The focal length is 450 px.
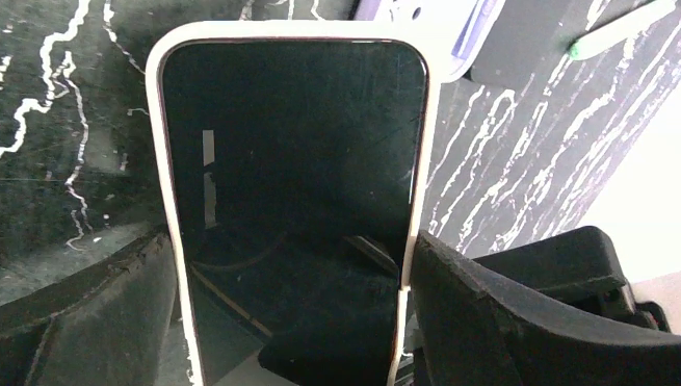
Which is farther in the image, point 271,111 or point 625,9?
point 625,9

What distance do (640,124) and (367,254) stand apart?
538mm

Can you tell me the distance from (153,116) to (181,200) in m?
0.025

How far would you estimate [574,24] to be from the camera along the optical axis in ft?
0.939

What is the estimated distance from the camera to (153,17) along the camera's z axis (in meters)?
0.116

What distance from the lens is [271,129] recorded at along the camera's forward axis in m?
0.115

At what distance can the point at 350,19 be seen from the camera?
16.2 centimetres

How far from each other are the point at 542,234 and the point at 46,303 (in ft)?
1.740

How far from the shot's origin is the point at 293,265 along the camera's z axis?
0.443ft

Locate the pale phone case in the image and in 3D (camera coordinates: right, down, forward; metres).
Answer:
[421, 189], at (0.023, -0.001, 0.131)

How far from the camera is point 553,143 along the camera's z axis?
0.382 meters

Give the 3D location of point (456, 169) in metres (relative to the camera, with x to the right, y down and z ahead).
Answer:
(0.073, -0.015, 0.290)

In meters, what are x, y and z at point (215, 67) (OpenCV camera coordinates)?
(-0.030, -0.030, 0.106)

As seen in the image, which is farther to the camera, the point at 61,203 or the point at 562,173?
the point at 562,173

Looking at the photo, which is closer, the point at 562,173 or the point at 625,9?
the point at 625,9

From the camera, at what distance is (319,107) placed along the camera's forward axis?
0.373 ft

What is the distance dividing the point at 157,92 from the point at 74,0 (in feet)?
0.096

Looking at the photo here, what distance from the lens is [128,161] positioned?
0.134 m
